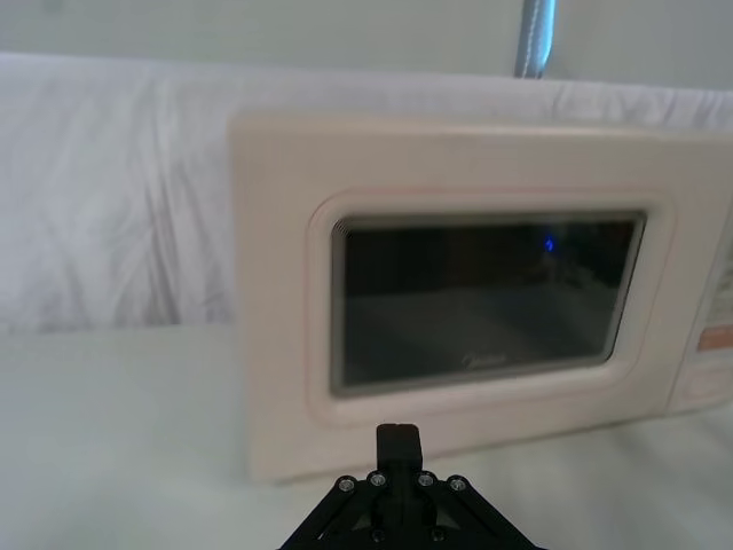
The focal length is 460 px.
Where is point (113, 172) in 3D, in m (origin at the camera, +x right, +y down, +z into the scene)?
(-0.312, -0.126, 0.549)

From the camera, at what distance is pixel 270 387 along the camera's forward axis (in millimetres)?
282

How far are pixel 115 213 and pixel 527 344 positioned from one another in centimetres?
50.8

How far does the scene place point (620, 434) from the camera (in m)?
0.388

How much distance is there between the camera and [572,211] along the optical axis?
0.298 m

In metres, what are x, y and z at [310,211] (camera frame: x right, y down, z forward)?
(-0.032, -0.035, 0.245)

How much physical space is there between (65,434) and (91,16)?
661 mm

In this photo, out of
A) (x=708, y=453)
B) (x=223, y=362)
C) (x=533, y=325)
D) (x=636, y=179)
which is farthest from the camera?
(x=223, y=362)

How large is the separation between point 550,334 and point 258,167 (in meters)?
0.244

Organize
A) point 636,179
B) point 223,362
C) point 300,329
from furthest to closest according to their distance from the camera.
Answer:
point 223,362
point 636,179
point 300,329

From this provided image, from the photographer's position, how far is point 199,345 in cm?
52.3

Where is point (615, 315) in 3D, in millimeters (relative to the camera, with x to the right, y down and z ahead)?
(192, 31, 353)

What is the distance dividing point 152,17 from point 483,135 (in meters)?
0.712

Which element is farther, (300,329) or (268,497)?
(268,497)

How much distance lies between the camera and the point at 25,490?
0.325 metres

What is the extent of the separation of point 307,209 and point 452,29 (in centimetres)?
73.2

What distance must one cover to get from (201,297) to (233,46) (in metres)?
0.441

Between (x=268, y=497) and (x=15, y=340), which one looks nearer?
(x=268, y=497)

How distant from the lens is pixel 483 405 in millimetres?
339

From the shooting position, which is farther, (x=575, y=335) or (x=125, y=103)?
(x=125, y=103)

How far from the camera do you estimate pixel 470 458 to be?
358 mm

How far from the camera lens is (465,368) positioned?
0.330 metres

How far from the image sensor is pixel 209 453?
364mm
